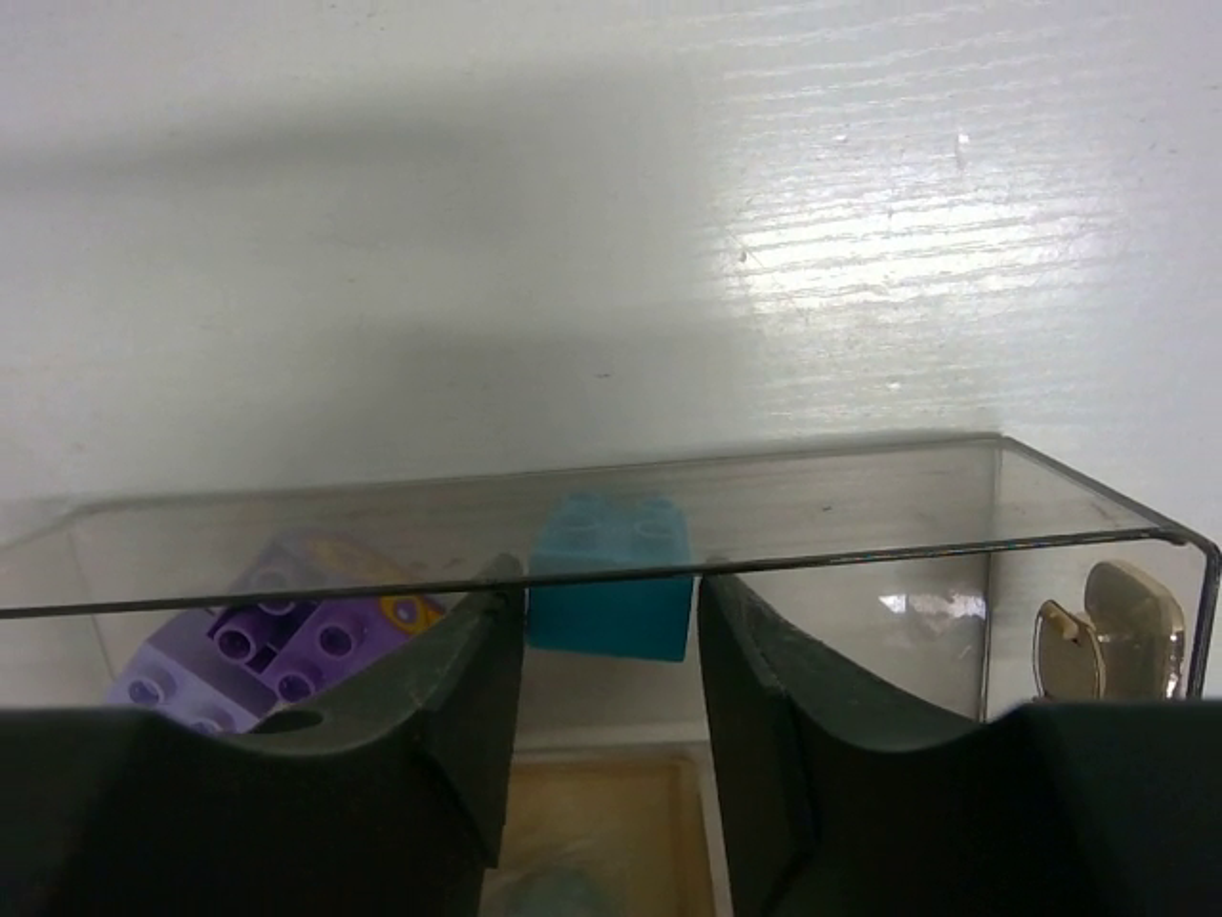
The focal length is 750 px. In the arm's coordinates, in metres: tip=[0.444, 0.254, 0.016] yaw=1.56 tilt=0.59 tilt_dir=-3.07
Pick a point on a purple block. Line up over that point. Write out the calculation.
Purple block: at (176, 677)
Where the gripper would land: (610, 581)
Offset right in the image ≈ -0.098 m
Offset up in the image ≈ -0.027 m
Image right, in the arm's axes = (cos(yaw), sin(yaw)) = (cos(1.56), sin(1.56)) = (0.011, 1.000)
Image up, in the arm's axes = (-sin(yaw), cos(yaw)) = (-1.000, 0.011)
Move = offset right × image right + offset up × image up = -0.098 × (0.011, 1.000) + (-0.027) × (-1.000, 0.011) = (0.026, -0.098) m
Goal = tip + move = (0.444, 0.254) + (0.026, -0.098) = (0.470, 0.156) m
Distance to move = √(0.026² + (-0.098)²) = 0.101 m
Lined up already (within 0.02 m)? 0.101 ≥ 0.02, so no
